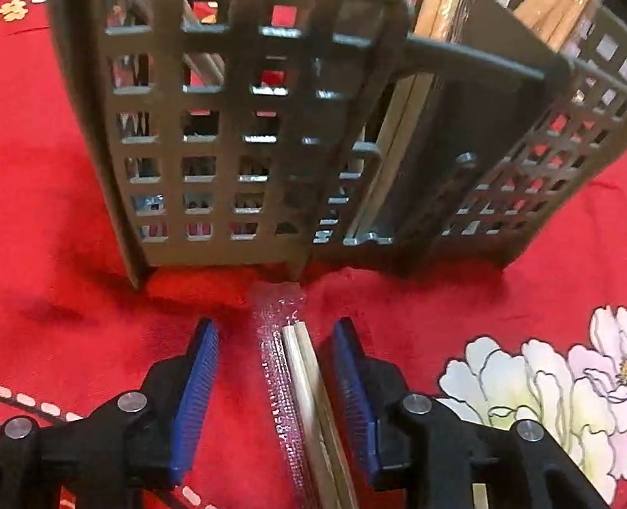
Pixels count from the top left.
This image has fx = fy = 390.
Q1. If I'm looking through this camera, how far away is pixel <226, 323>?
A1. From the viewpoint of this photo, pixel <226, 323> is 12.3 centimetres away.

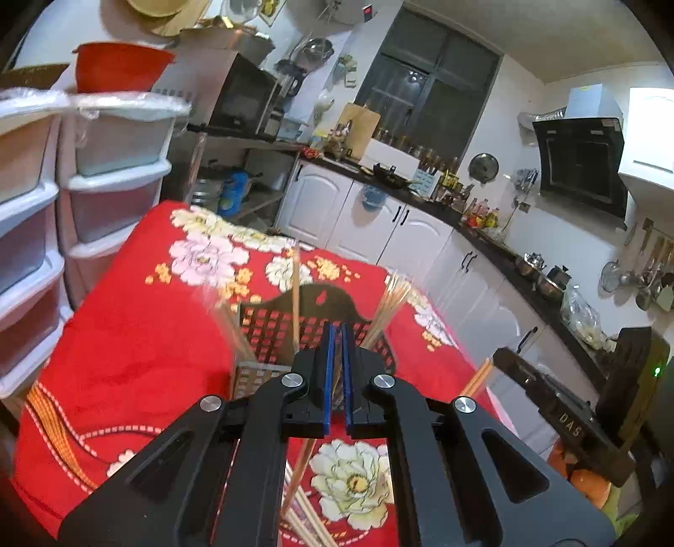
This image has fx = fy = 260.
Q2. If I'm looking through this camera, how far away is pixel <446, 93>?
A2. From the viewpoint of this photo, pixel <446, 93> is 190.0 centimetres away.

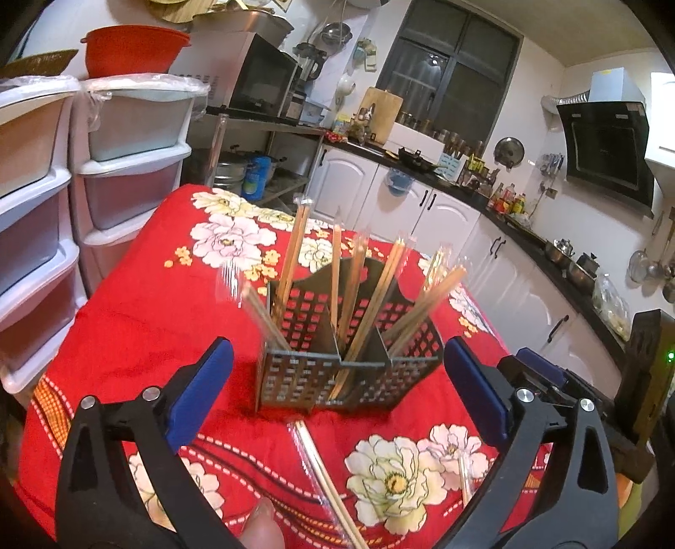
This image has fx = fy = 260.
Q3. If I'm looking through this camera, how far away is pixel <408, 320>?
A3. From the viewpoint of this photo, pixel <408, 320> is 27.9 centimetres away.

